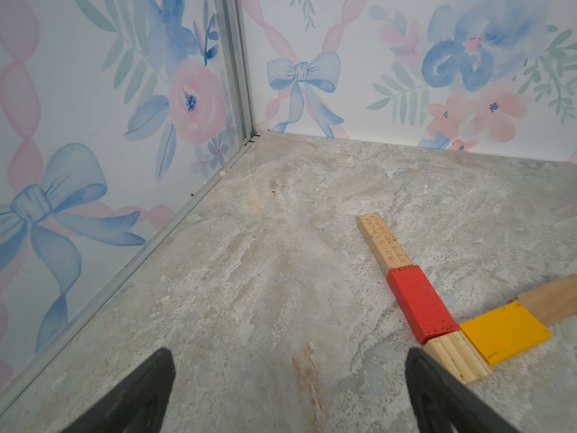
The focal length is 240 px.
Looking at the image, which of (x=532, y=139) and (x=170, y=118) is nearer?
(x=170, y=118)

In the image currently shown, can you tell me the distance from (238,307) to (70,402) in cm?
13.2

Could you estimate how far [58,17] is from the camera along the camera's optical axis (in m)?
0.222

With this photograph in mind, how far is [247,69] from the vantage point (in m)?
0.484

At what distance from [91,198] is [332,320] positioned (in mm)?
284

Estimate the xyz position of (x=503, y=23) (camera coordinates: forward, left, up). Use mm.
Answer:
(345, -306, 257)

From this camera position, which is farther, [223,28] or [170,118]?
[223,28]

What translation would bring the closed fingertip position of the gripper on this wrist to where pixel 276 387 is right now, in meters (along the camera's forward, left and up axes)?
(0.081, 0.010, -0.065)

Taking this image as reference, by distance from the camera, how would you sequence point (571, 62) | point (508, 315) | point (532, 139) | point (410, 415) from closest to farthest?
point (410, 415) < point (508, 315) < point (571, 62) < point (532, 139)

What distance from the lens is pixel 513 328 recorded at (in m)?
0.182

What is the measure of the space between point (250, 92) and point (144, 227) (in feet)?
1.085

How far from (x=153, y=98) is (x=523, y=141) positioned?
589mm

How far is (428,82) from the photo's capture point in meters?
0.409

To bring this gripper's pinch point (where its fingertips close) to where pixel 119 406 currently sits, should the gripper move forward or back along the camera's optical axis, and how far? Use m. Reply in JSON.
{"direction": "back", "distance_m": 0.029}

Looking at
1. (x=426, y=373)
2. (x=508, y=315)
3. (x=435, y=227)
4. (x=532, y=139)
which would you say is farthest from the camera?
(x=532, y=139)

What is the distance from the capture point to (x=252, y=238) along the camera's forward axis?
288 mm

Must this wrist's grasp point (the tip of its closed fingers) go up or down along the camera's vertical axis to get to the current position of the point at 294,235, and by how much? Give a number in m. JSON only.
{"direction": "up", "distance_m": 0.031}

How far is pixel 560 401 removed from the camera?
0.525ft

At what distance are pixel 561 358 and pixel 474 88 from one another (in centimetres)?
37.8

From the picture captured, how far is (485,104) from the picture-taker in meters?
0.401

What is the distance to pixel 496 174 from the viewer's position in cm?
35.8

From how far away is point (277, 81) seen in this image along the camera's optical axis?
486mm

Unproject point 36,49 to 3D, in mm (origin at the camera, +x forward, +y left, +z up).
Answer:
(211, 214, 133)

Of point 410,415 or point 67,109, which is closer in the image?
point 410,415

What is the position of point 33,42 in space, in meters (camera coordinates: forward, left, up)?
(0.208, 0.215, 0.137)

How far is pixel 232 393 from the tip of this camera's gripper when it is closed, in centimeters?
11.3

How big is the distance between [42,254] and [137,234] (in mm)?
105
